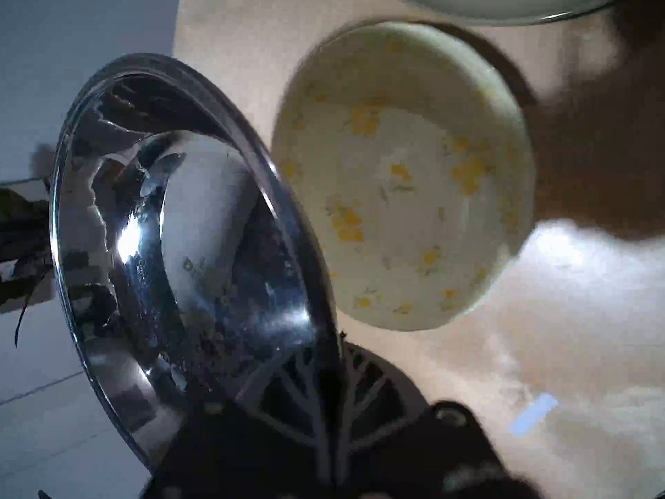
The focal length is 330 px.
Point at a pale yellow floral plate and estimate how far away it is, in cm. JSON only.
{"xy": [402, 150], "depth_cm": 21.0}
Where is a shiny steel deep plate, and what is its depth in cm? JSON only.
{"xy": [166, 339], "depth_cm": 20.6}
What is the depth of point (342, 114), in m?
0.227
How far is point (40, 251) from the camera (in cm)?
109.0
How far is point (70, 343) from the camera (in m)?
1.709
